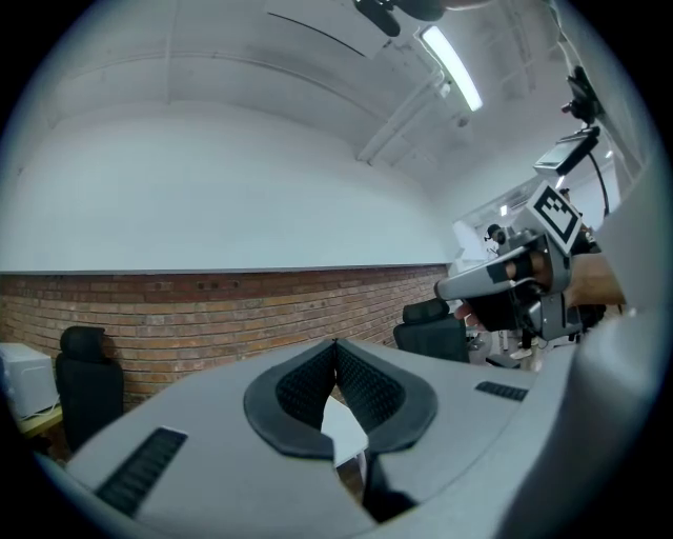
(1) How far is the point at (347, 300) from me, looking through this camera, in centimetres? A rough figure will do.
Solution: Roughly 116 centimetres
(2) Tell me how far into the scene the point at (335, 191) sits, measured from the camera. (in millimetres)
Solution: Roughly 1283 millimetres
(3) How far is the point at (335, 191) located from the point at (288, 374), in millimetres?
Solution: Roughly 1403 millimetres
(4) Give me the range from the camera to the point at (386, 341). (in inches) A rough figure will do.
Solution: Roughly 49 inches
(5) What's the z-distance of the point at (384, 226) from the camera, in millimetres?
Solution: Roughly 1508 millimetres
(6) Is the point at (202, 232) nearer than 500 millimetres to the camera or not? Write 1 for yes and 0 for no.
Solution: 0
